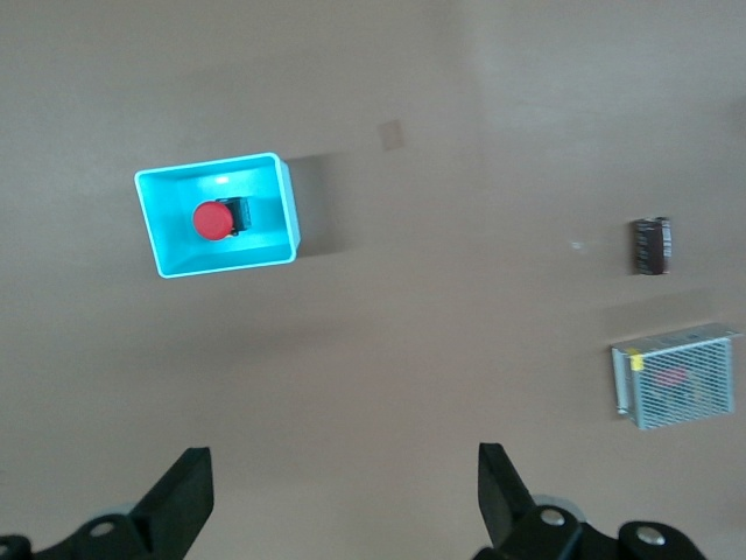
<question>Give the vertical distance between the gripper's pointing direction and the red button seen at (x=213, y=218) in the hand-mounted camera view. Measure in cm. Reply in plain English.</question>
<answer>Go 10.2 cm up.</answer>
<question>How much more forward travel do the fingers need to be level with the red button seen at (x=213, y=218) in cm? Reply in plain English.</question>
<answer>Roughly 28.5 cm.</answer>
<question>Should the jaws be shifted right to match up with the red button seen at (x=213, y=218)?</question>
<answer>no</answer>
